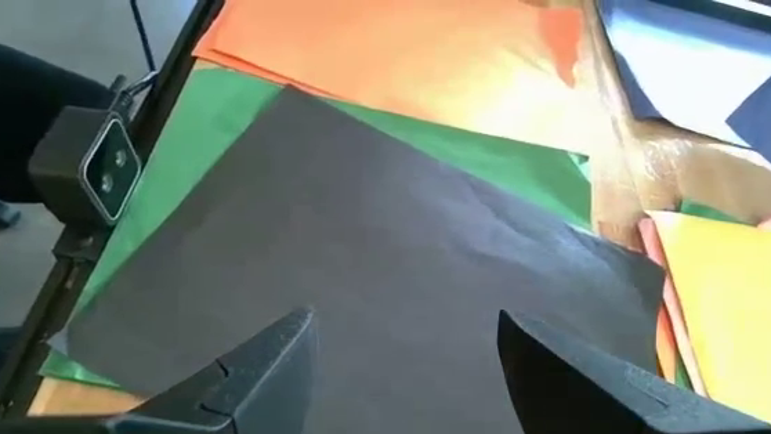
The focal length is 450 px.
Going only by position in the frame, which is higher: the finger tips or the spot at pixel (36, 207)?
the spot at pixel (36, 207)
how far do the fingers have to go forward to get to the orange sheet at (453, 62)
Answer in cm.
34
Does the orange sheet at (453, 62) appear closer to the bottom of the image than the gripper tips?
no
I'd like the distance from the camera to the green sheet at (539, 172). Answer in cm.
35
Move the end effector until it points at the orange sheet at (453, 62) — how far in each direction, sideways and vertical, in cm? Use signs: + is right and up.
6, 7
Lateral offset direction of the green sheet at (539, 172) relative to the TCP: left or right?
right
